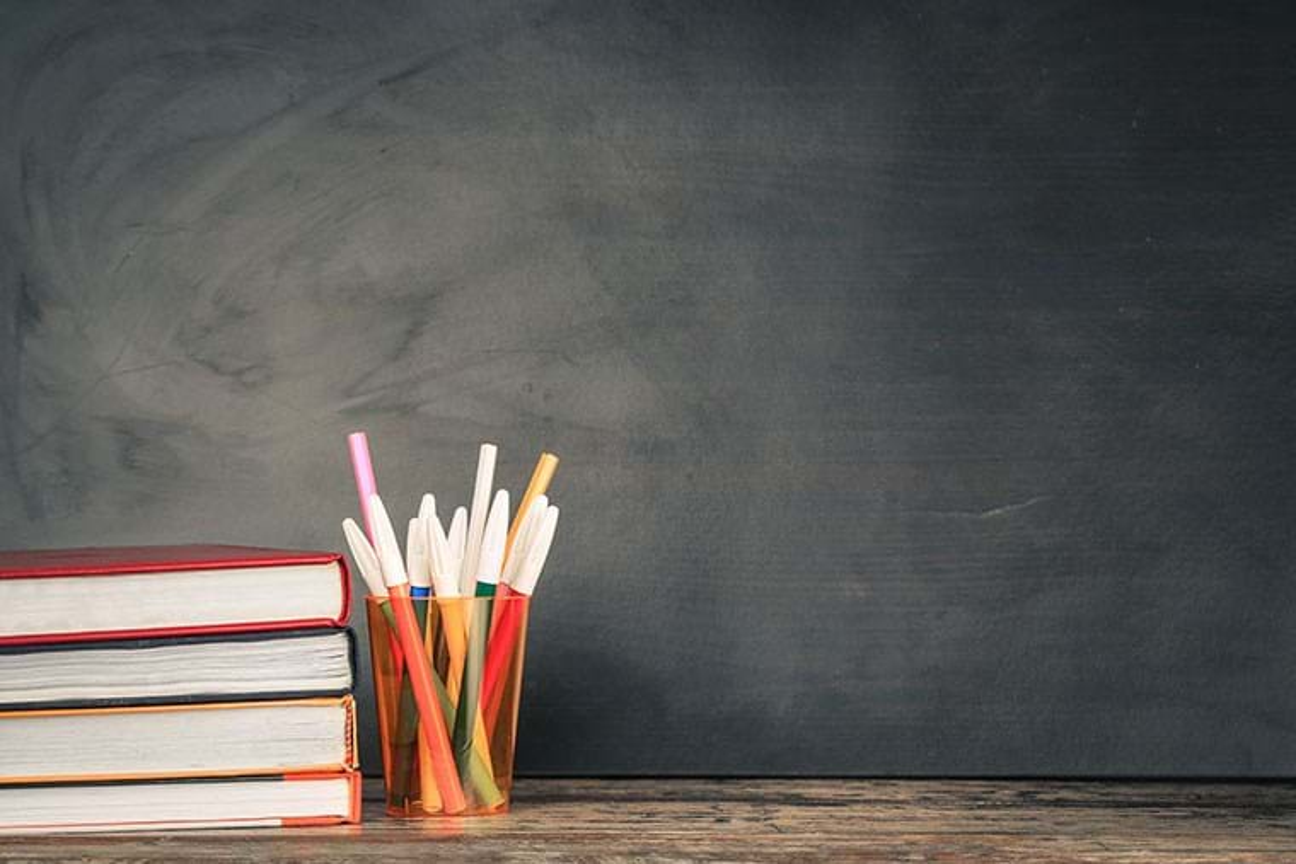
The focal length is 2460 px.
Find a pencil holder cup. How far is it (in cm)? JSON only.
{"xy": [459, 704], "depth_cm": 112.1}
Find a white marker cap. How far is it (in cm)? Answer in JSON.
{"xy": [386, 544], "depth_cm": 111.7}
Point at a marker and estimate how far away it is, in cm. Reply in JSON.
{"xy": [416, 662], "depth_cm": 111.1}
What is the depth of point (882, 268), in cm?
128.5
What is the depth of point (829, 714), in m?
1.27
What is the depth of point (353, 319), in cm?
128.1
